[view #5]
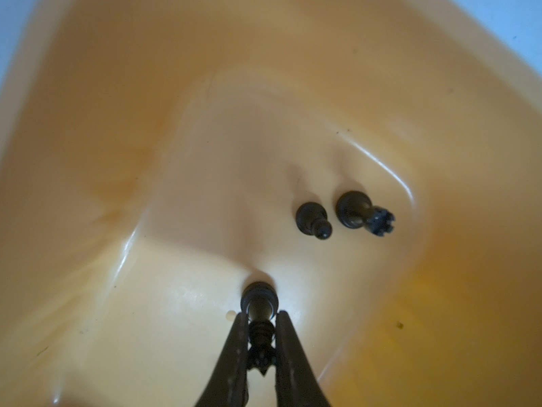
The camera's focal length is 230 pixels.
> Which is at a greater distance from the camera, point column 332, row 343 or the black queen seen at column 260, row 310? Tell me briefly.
Probably point column 332, row 343.
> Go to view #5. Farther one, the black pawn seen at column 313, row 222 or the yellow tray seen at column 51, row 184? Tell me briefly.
The farther one is the black pawn.
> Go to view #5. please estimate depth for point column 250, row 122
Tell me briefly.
Its depth is about 10.7 centimetres.
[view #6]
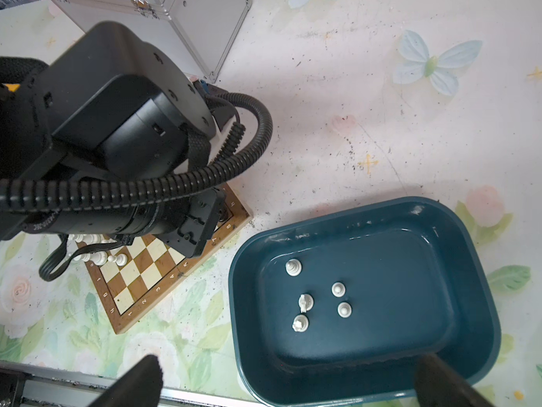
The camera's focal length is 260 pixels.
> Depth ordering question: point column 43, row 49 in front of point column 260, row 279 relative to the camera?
no
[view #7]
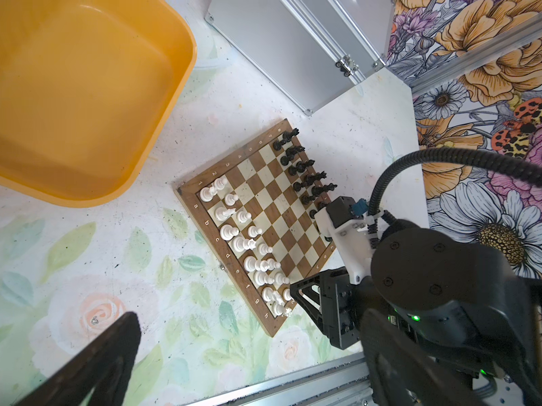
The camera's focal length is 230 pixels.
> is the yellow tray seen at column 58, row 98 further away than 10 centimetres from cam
yes
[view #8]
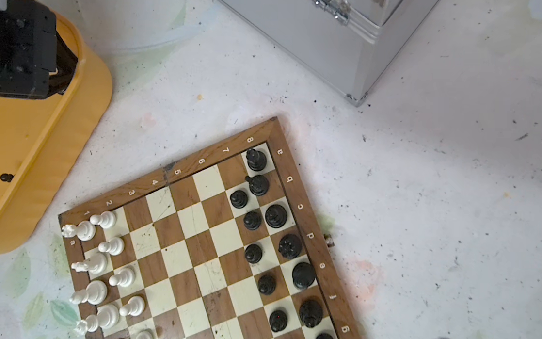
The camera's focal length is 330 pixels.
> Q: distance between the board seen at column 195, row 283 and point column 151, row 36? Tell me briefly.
Straight line: 25.1 centimetres.
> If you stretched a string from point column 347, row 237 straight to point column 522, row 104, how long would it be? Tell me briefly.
About 19.0 centimetres, straight-line.
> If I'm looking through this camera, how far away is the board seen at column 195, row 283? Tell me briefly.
I'd estimate 29.6 centimetres.
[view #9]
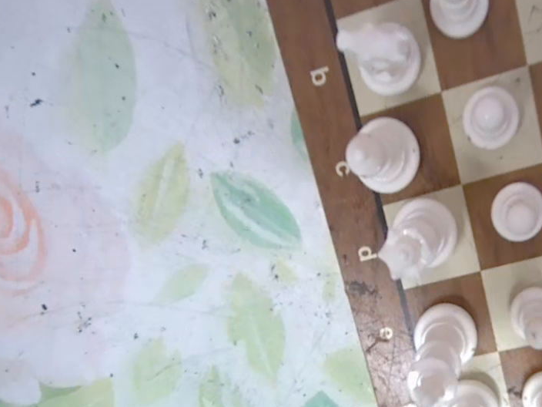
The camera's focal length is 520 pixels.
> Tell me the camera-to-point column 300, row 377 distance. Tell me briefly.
Looks like 19.5 centimetres.
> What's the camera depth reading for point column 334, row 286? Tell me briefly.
18.6 centimetres, roughly.
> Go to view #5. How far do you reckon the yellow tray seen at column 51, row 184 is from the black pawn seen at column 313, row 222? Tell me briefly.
approx 9.1 centimetres
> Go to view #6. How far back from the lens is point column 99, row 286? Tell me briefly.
Close to 39.3 centimetres.
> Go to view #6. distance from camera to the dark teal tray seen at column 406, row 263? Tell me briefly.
Roughly 29.4 centimetres from the viewpoint.
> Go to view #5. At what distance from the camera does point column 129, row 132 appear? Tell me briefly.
Roughly 8.3 centimetres.
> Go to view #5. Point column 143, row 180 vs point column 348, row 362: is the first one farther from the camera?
no
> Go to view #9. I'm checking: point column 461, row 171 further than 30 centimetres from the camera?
no
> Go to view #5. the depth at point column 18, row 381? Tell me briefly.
Depth: 10.2 centimetres.
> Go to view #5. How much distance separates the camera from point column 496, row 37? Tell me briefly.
Looks like 11.3 centimetres.
